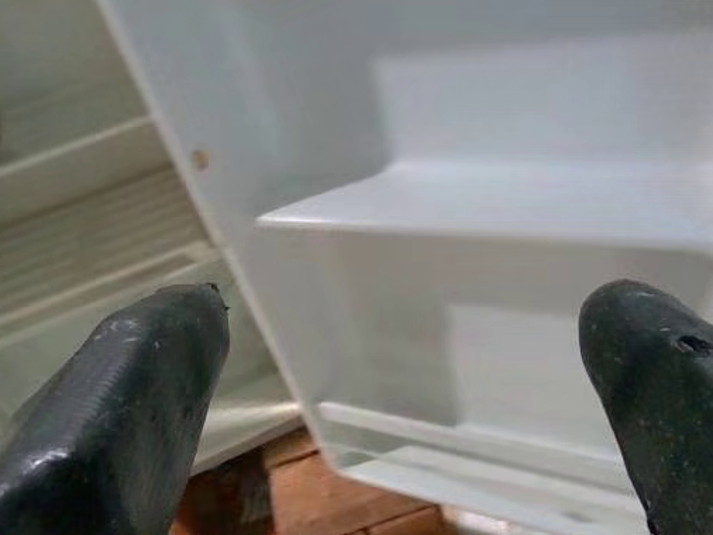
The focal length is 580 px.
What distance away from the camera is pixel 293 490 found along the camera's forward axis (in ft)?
2.447

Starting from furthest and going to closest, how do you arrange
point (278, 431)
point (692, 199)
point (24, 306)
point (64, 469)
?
point (278, 431) > point (24, 306) > point (692, 199) > point (64, 469)

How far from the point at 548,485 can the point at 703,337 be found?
50.8 cm

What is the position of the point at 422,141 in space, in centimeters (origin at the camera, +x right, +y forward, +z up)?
(4.6, 40.1, 8.8)

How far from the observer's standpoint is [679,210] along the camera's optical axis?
31.1cm

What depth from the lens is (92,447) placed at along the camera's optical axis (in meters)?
0.059

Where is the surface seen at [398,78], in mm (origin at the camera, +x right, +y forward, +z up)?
(28, 382, 125)

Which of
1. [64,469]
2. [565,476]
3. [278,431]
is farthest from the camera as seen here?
[278,431]

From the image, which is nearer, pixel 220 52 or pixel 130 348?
pixel 130 348

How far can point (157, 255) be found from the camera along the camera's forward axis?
26.61 inches

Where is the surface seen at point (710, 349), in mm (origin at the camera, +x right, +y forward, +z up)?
(45, 70, -10)

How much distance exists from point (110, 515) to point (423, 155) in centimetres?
36.6

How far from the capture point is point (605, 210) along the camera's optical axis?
0.329 metres

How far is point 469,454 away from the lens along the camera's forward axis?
56.0 centimetres

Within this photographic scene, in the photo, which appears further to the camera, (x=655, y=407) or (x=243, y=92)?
(x=243, y=92)

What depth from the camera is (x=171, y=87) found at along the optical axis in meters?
0.370

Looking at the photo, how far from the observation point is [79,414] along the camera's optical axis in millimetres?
61

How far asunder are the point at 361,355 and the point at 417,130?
253 mm

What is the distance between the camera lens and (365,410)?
0.544m

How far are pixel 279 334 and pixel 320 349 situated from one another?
50 millimetres

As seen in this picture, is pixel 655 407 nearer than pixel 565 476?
Yes

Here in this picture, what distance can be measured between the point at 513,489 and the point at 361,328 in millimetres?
212

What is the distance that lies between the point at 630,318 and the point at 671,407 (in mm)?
16
